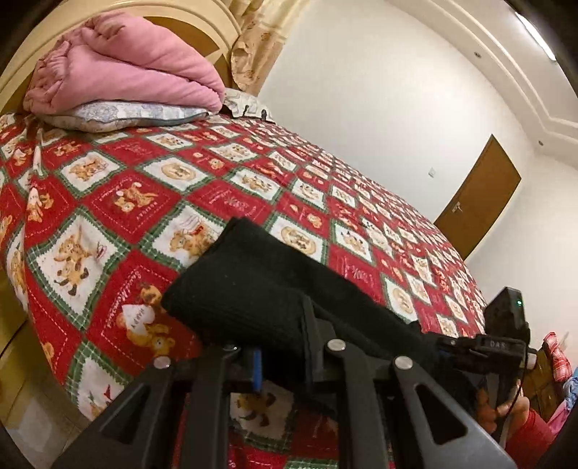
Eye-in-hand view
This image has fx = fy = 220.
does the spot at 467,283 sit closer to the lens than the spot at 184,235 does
no
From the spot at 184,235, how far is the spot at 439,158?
2745 mm
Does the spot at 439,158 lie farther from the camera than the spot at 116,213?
yes
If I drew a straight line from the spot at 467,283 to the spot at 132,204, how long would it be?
1130 mm
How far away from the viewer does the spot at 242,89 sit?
1212 mm
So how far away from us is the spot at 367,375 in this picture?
60 mm
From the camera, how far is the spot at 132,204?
196 mm
